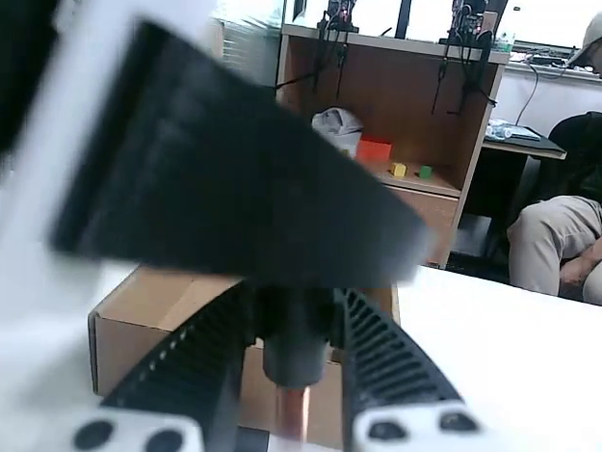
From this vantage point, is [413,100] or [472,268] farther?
[472,268]

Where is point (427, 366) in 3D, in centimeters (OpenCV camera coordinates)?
(2.7, 3.0, 9.4)

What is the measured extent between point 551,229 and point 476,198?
50.3 centimetres

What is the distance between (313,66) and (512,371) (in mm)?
1062

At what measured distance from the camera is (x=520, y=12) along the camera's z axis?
1.64 m

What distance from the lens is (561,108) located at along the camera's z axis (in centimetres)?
155.7

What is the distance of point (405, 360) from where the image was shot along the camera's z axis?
0.10 m

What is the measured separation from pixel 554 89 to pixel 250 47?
1071 mm

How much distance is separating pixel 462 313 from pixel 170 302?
21.5 cm

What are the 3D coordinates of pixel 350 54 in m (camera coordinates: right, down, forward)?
(0.135, -0.470, 1.193)

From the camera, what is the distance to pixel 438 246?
1031 mm

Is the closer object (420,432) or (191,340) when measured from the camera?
(420,432)

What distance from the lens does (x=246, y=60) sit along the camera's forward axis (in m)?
1.39

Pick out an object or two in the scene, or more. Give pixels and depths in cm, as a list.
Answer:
- brown box wall (160, 304): 27.1 cm
- copper bolt (292, 411): 14.0 cm
- dark sleeve (296, 353): 12.6 cm

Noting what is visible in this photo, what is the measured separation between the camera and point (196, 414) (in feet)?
0.26

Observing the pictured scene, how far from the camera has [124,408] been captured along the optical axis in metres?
0.08

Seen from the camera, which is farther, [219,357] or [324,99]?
[324,99]

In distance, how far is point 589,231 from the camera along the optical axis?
104.9cm
